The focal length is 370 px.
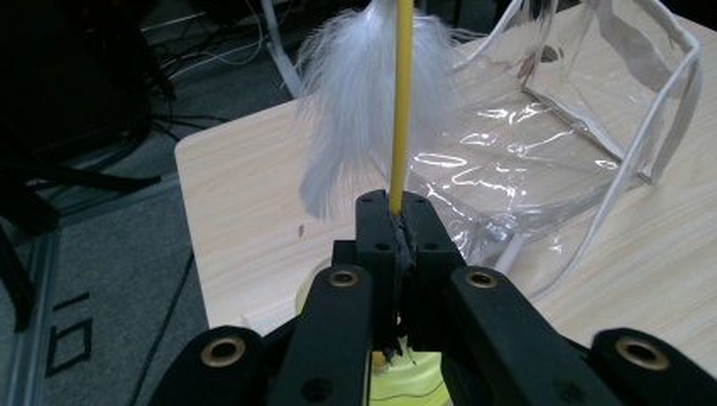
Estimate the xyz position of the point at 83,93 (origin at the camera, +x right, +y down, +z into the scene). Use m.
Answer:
(-0.974, -0.387, 1.288)

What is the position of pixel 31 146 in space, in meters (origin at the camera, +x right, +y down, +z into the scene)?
(-1.178, -0.205, 1.310)

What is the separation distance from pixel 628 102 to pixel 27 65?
1.582 metres

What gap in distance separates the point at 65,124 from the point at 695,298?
1729 mm

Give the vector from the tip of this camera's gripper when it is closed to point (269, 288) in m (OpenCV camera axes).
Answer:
(-0.096, 0.075, 0.243)

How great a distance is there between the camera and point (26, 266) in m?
1.139

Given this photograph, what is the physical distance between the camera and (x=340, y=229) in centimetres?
39.1

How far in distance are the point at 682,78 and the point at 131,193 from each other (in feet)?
4.877

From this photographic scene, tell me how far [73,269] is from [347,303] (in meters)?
1.403

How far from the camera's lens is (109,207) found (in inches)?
50.32

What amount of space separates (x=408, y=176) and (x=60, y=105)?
142.5 centimetres

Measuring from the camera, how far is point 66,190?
134.7 centimetres

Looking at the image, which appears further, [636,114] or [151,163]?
[151,163]

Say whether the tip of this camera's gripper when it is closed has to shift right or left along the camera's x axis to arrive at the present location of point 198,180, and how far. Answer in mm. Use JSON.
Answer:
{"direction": "left", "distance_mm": 208}

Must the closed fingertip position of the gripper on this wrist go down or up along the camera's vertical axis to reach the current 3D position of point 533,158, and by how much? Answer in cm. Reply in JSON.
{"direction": "up", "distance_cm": 6.1}

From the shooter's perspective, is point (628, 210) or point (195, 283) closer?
point (628, 210)

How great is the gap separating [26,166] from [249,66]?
1008mm

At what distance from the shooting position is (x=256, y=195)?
0.431 m

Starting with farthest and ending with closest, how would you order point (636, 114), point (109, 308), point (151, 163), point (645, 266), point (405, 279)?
point (151, 163) → point (109, 308) → point (636, 114) → point (645, 266) → point (405, 279)

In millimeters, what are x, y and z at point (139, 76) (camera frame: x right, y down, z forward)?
(-944, -544, 1569)

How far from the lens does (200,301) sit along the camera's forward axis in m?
1.038

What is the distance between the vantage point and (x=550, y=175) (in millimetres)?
415

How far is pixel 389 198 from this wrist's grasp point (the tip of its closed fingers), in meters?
0.009

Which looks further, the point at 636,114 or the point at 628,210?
the point at 636,114

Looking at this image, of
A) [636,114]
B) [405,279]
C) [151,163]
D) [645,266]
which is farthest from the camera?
[151,163]

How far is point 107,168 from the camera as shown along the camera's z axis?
1.415 m

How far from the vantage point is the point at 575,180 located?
407 mm
